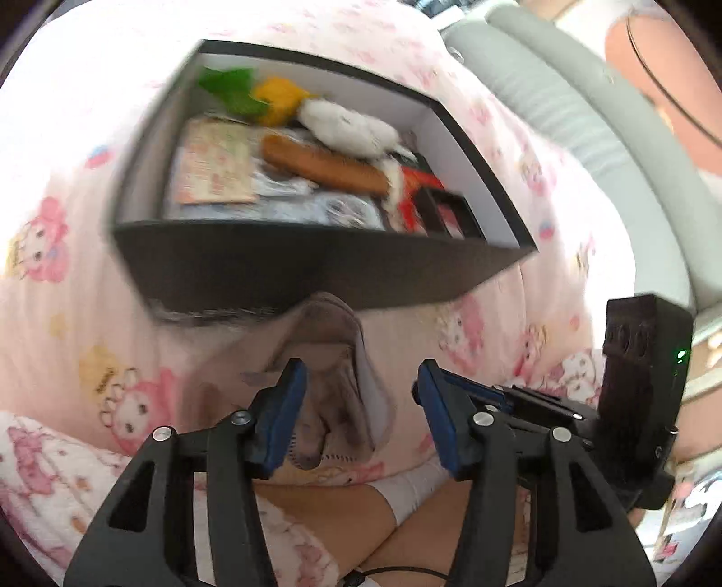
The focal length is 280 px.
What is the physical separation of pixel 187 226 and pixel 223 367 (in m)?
0.11

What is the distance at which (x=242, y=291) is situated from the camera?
16.0cm

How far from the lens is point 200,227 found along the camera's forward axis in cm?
9.2

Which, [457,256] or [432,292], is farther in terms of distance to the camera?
[432,292]

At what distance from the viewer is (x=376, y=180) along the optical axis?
25.1 centimetres

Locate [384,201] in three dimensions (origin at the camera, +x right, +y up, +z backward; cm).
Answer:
(2.4, 9.3, -25.2)

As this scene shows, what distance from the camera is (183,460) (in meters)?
0.06

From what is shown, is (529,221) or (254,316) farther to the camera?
(529,221)

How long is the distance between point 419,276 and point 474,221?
5.36 inches

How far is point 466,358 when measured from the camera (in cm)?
29.8

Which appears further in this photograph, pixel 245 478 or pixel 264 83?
pixel 264 83

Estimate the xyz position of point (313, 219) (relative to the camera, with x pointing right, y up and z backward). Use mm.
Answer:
(-34, 60, -201)

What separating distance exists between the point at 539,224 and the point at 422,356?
0.31m

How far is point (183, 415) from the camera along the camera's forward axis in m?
0.15

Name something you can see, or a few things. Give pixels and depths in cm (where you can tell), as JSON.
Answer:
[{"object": "black box", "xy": [316, 267], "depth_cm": 15.2}, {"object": "brown brush", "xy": [324, 164], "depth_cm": 22.4}, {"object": "bed", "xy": [68, 316]}, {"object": "small card", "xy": [216, 167]}]

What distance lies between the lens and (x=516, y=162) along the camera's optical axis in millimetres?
418

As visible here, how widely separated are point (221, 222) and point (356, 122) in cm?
20.2

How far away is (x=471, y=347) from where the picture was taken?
304mm
